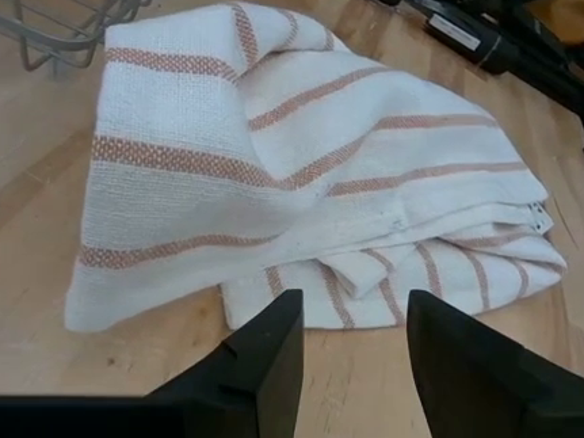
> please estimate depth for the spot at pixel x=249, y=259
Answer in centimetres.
18.8 cm
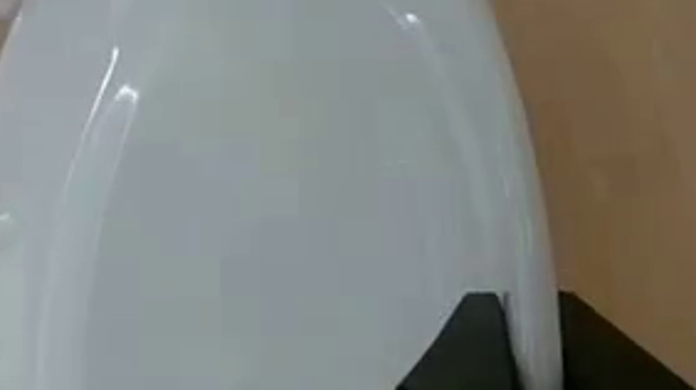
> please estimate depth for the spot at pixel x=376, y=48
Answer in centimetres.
13.0 cm
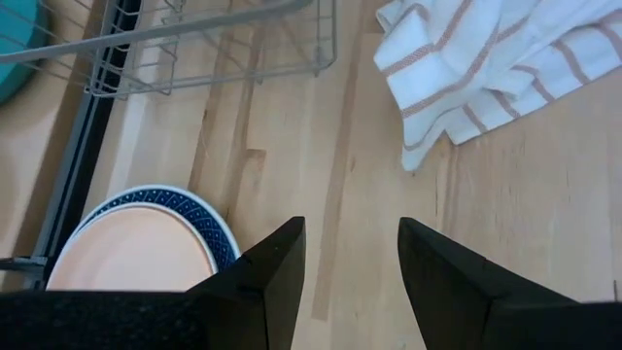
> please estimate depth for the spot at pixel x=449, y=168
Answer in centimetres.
29.1 cm
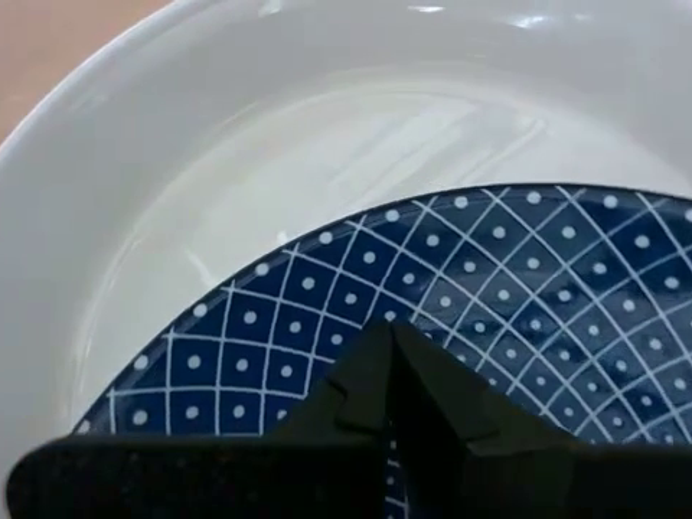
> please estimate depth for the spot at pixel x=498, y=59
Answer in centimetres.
11.4 cm
